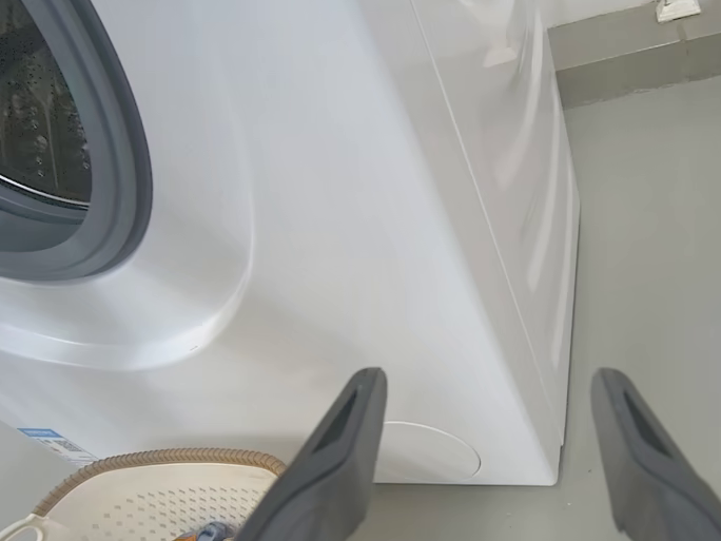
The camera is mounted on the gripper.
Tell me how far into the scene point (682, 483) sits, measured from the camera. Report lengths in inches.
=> 2.6 in
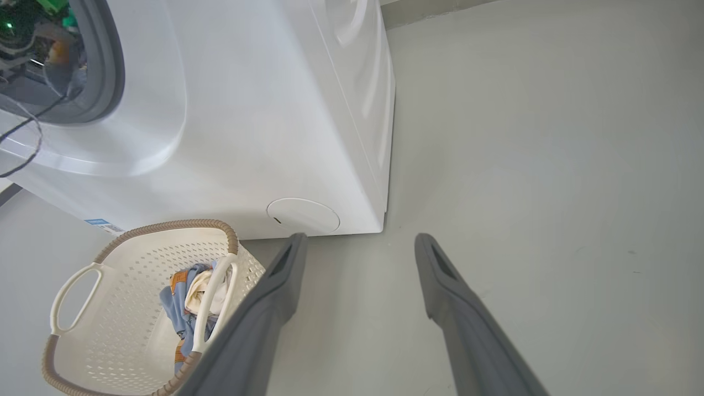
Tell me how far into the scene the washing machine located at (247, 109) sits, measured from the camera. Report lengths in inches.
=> 9.4 in
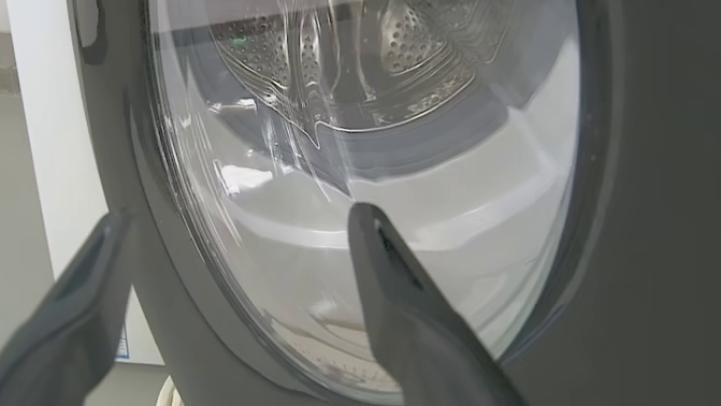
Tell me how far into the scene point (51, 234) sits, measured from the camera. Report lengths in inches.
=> 18.9 in
